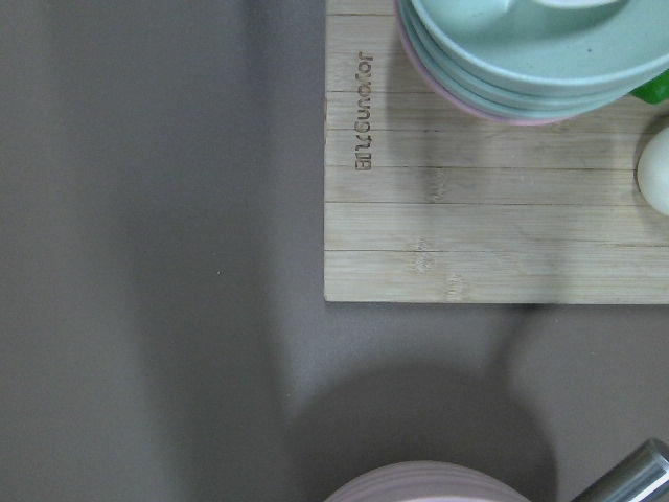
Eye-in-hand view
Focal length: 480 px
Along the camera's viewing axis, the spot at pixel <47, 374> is 0.330 m out.
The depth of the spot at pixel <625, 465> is 0.207 m.
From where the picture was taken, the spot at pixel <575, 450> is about 0.334 m away.
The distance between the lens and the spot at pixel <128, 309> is 0.324 m.
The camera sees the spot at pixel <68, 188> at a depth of 0.315 m.
